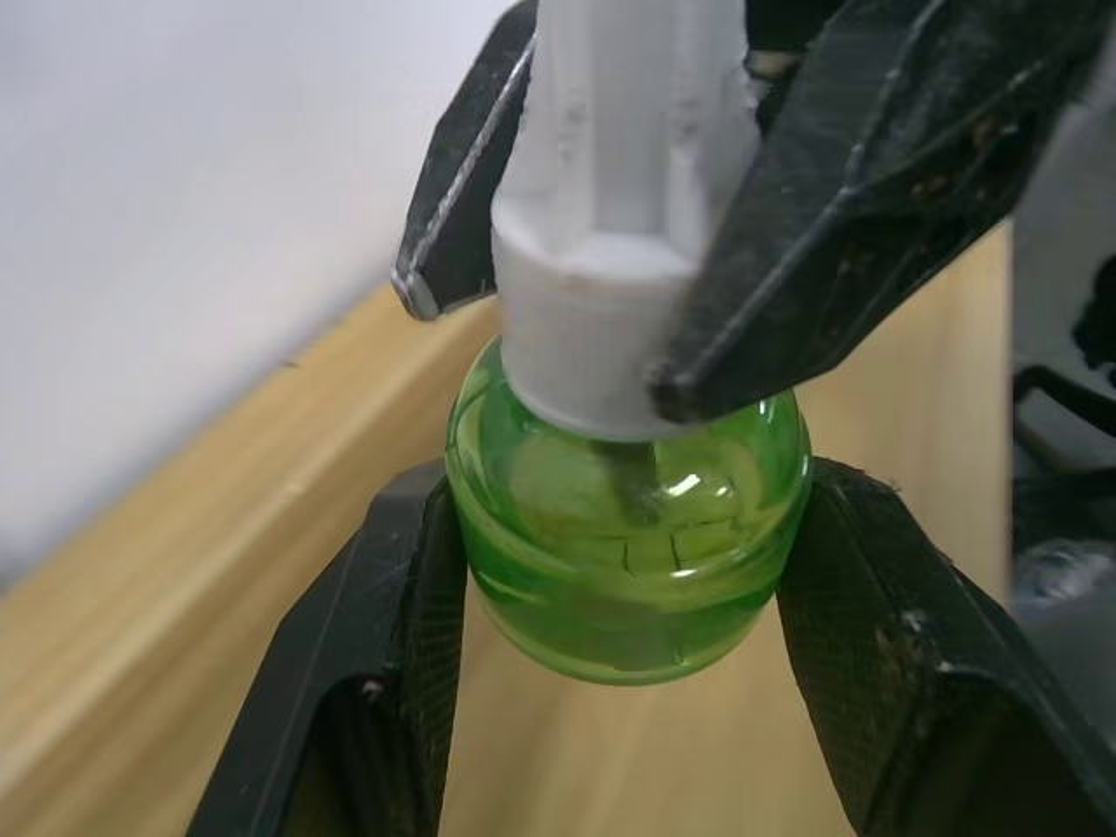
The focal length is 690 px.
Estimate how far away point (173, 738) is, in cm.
19.6
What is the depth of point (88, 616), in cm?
21.9
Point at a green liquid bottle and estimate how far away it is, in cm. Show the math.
Location: (625, 562)
Edges: (454, 492), (786, 556)
Size in pixels = sqrt((786 - 454)^2 + (556 - 492)^2) = 338 px
Physical size ≈ 3.7 cm
Depth = focal length * physical size / size in pixels = 690 * 3.7 / 338 = 7.6 cm
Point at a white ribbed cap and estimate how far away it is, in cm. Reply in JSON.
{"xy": [637, 143], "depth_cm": 5.2}
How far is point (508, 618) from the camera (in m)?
0.081
